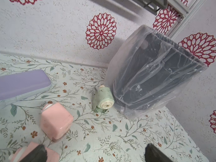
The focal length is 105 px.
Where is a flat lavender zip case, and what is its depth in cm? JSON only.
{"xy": [15, 84], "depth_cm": 29.4}
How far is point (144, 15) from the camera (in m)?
0.530
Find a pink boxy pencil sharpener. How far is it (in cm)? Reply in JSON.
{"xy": [56, 122], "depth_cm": 24.0}
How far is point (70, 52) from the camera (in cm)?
54.5
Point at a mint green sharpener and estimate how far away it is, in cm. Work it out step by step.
Pixel: (103, 99)
Edges: (103, 85), (103, 112)
Size in pixels = 112 - 85 = 27 px
Actual size ≈ 10.0 cm
Distance = focal length × actual size / size in pixels = 105 × 10.0 / 27 = 38.9 cm
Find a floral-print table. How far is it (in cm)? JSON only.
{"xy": [117, 151], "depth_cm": 33.2}
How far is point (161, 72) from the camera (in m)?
0.310
